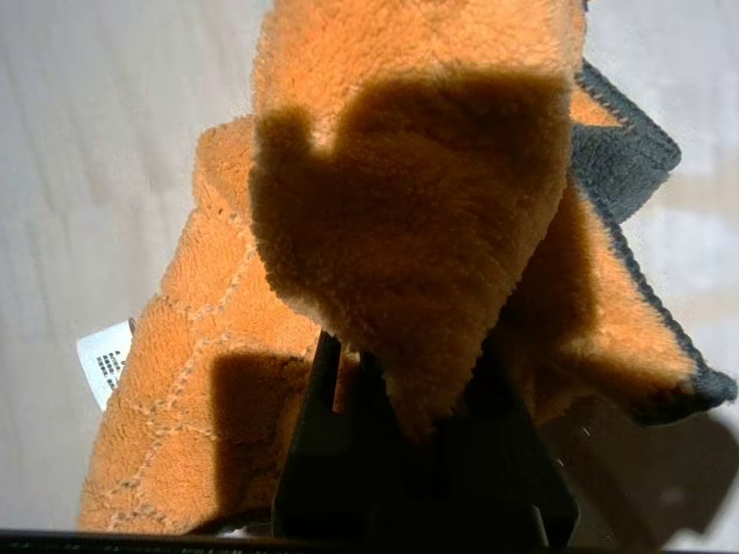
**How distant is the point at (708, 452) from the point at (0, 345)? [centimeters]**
Around 23.0cm.

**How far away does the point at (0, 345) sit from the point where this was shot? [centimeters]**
Around 16.5cm.

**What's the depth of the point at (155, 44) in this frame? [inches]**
Around 5.8in.

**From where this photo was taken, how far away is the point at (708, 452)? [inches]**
Around 6.0in.

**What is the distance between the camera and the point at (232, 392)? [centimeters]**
Around 12.9cm.

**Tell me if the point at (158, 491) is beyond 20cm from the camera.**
Nope.

